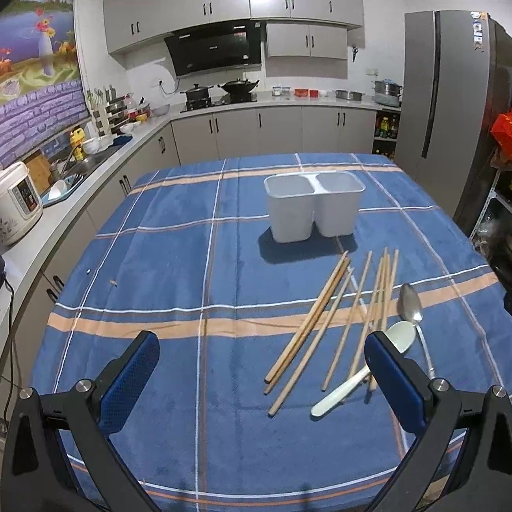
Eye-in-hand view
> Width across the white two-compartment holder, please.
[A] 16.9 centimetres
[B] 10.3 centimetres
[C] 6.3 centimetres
[B]
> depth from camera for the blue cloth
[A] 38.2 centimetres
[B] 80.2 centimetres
[A]
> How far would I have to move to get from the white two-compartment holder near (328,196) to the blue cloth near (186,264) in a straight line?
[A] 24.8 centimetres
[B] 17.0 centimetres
[A]
